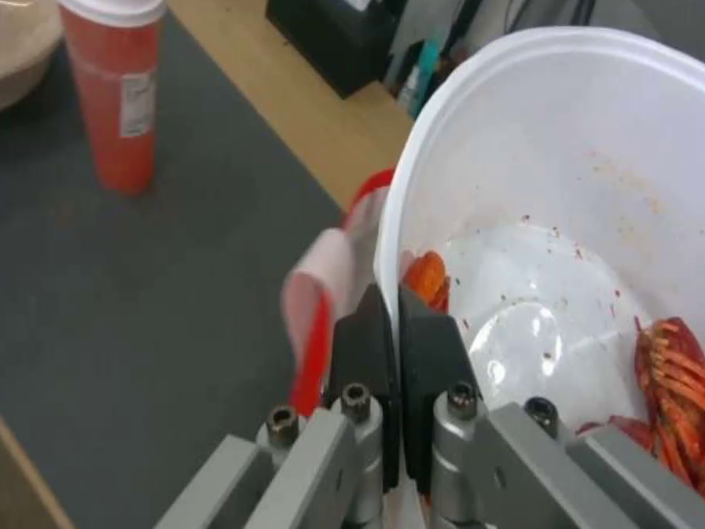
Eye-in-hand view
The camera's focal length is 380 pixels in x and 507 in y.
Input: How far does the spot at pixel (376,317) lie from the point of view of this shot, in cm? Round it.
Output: 11
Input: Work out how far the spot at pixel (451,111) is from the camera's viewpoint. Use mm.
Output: 160
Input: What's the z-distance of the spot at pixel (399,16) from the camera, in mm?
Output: 825
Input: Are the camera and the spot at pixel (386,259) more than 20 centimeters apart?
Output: no
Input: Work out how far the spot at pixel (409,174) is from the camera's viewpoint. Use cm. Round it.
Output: 14
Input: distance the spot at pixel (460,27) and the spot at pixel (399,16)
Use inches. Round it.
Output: 21
